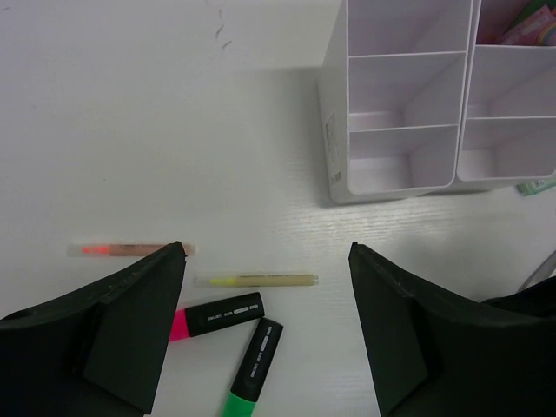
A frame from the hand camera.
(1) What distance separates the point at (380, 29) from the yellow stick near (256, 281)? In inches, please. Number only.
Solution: 10.1
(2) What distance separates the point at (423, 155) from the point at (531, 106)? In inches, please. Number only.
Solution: 4.3
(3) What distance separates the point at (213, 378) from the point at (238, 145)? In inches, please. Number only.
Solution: 9.1
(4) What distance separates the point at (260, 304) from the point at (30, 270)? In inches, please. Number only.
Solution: 8.8
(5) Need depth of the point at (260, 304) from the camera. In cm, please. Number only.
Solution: 32.6
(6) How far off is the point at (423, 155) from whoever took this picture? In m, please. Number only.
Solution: 0.330
